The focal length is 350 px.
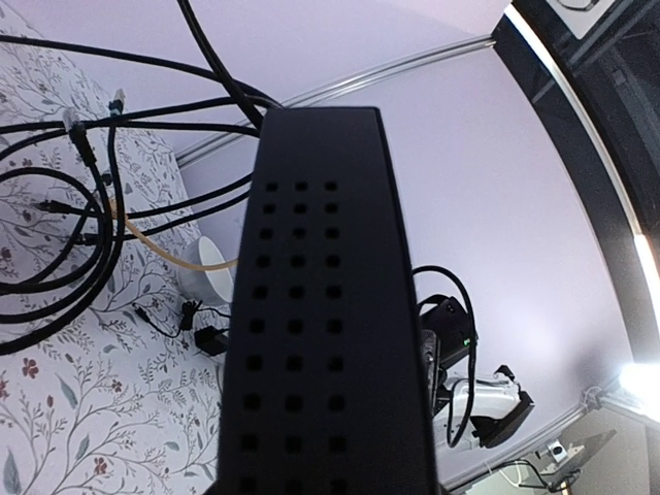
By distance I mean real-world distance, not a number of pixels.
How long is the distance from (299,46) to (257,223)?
70.1 centimetres

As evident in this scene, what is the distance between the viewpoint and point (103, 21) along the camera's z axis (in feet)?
1.196

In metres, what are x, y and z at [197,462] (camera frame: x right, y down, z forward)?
(-0.150, 0.255, 0.335)

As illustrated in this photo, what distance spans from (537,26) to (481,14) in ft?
5.639

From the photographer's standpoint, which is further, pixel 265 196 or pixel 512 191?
pixel 512 191

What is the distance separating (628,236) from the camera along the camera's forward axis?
5.284 feet

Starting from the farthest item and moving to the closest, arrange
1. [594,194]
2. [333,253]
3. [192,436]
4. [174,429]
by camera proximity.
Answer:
[594,194] → [192,436] → [174,429] → [333,253]

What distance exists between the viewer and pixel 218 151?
2.757ft

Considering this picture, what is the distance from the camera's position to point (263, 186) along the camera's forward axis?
2.68 inches

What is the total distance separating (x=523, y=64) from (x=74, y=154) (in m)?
2.769

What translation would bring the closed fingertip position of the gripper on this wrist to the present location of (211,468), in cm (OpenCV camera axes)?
(-14.1, 22.4, 26.0)

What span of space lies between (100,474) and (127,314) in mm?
194

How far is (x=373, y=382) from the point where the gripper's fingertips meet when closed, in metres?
0.057

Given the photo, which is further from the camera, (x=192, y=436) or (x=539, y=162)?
(x=539, y=162)

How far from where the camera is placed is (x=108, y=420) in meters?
0.243

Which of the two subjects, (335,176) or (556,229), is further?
(556,229)

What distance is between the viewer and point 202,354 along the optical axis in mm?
498

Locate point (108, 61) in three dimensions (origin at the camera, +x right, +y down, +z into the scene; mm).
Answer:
(-351, -292, 440)

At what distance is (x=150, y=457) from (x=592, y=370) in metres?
1.011

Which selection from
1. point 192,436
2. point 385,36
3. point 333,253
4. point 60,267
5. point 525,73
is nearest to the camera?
point 333,253

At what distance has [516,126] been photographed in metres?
0.827

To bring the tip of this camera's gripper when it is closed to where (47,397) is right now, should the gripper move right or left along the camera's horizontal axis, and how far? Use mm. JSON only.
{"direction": "left", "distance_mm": 211}

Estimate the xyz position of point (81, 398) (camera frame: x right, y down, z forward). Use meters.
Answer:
(-0.205, 0.130, 0.225)

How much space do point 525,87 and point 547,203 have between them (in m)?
2.009

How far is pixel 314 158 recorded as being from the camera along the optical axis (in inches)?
2.88

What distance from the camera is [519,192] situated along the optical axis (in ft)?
2.651

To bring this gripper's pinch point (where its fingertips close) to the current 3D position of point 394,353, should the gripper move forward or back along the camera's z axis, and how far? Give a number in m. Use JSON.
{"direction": "back", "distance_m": 0.044}
